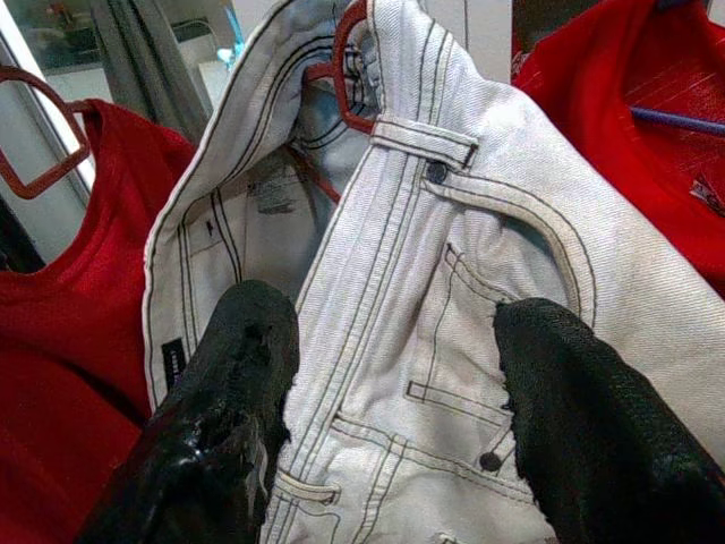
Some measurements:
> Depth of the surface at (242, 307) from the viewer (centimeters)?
8.7cm
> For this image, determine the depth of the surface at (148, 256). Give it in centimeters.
25.3cm
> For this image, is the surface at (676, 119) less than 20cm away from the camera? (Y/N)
N
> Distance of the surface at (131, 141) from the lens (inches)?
12.9in
